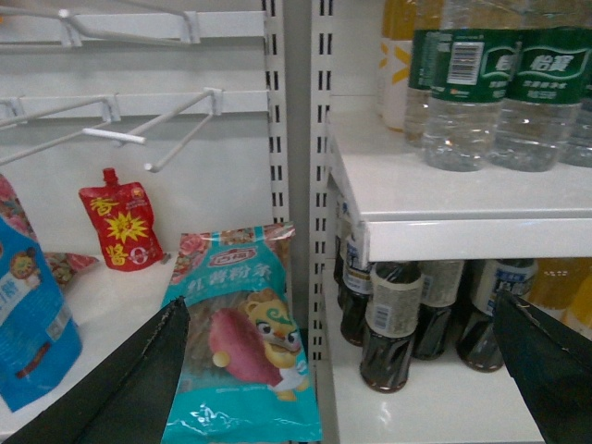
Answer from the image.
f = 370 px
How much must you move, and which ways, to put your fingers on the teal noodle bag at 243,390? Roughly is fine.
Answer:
left: 7 cm, down: 26 cm, forward: 17 cm
